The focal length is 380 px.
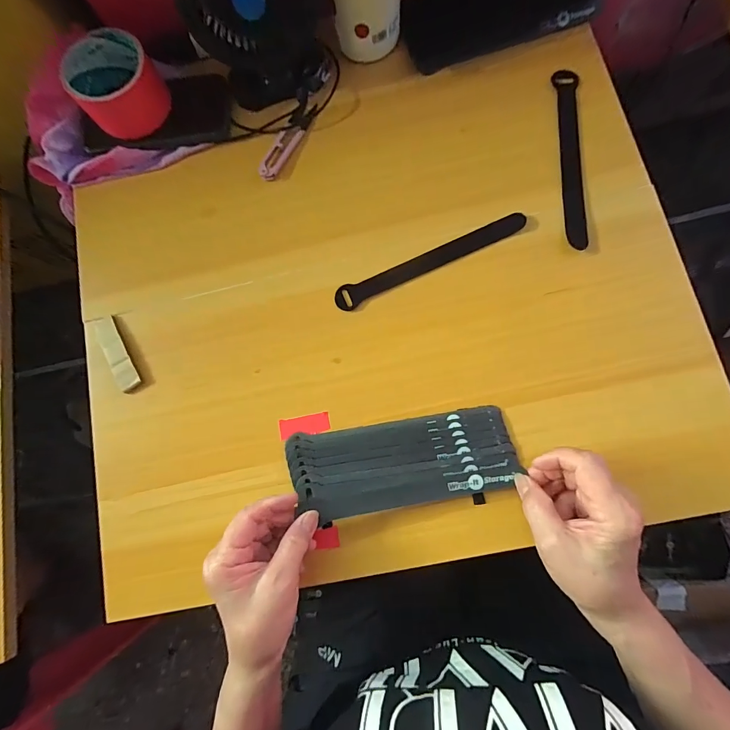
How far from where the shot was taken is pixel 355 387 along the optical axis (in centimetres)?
35.9

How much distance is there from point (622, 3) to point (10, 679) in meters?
1.312

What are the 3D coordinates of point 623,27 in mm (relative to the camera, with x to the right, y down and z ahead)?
(346, -453, 504)

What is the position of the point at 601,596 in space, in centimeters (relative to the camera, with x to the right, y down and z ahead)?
(15.8, 15.5, 25.1)

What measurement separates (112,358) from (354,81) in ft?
1.276

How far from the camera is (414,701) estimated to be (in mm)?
262

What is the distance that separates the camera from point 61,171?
17.09 inches

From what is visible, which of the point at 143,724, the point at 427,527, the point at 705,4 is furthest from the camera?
the point at 143,724

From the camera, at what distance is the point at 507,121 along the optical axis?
38.8 centimetres

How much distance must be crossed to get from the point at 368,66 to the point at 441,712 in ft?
1.909

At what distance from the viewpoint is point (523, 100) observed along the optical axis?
1.265 ft

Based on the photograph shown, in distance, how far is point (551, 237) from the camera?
0.360 metres

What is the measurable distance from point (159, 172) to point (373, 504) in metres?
0.409

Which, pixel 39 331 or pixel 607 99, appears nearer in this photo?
pixel 607 99

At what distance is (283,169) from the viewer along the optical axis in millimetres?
404

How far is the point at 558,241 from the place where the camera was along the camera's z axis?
358mm

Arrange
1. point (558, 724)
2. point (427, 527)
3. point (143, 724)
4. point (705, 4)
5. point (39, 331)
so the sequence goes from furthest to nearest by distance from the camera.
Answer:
point (143, 724), point (39, 331), point (705, 4), point (427, 527), point (558, 724)

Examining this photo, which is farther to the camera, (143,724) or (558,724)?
(143,724)

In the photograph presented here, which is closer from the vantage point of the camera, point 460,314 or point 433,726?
point 433,726

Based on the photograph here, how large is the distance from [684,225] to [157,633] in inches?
64.35

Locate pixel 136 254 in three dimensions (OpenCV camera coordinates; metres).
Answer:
(-0.242, -0.117, 0.399)

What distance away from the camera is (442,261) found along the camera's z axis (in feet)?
1.232

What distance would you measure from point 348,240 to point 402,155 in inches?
4.26
